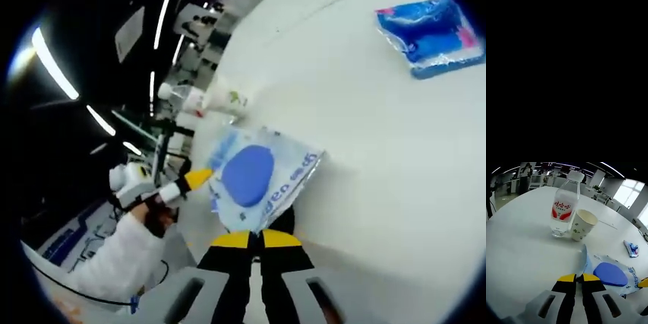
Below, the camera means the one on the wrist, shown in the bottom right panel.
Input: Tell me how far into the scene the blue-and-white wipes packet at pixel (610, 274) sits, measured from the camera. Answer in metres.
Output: 0.136 metres
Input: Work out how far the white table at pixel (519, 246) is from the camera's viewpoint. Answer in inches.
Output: 6.2 inches
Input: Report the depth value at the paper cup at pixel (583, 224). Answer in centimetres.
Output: 16.1 centimetres
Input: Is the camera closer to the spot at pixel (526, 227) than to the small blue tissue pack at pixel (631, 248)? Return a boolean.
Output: true
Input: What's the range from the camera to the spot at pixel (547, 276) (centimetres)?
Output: 13.7 centimetres
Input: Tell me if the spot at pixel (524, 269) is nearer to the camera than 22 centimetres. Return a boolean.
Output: true
